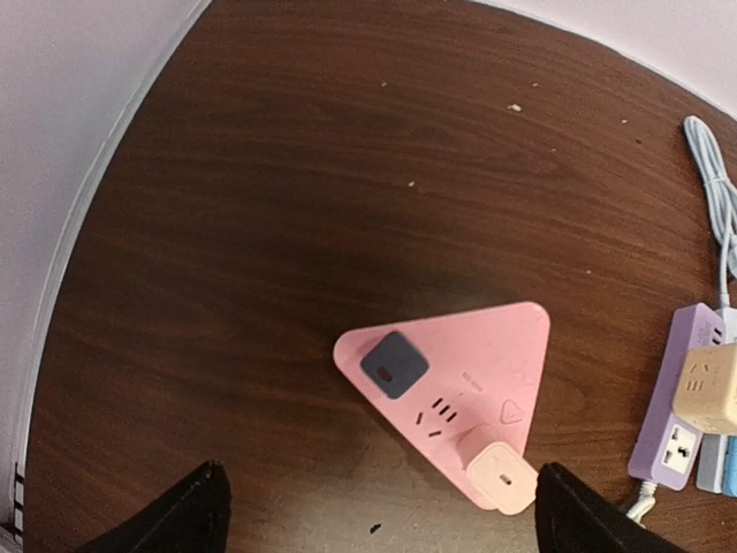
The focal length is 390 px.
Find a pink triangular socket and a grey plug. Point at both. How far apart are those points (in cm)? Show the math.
Pink triangular socket: pixel (455, 380), depth ≈ 22.4 cm
Grey plug: pixel (394, 363), depth ≈ 19.5 cm
Offset in the image plane ≈ 4.1 cm
Depth offset = 22.4 − 19.5 = 2.9 cm
Straight-line distance = √(offset in the image plane² + depth offset²) = √(4.1² + 2.9²) = 5.0 cm
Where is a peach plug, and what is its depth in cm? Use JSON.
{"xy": [501, 477], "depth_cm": 17.8}
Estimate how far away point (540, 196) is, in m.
0.30
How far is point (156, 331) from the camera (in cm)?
25.5
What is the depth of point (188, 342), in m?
0.26
